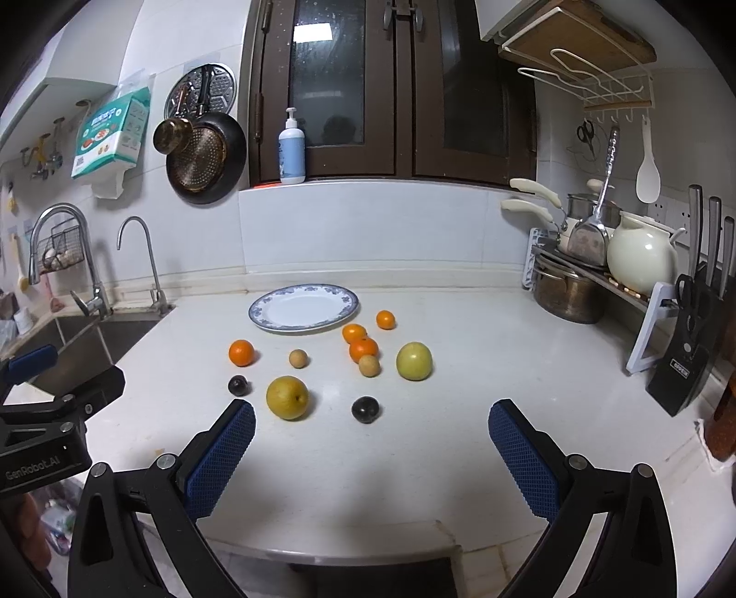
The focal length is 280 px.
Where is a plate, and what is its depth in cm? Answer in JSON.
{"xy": [300, 308], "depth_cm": 55.7}
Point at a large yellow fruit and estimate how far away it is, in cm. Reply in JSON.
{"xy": [287, 395], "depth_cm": 28.0}
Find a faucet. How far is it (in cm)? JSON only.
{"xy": [159, 300], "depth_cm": 55.3}
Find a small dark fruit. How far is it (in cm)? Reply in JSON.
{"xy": [366, 410], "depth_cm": 28.9}
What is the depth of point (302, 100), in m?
0.533
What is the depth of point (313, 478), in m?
0.230
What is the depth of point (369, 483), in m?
0.227
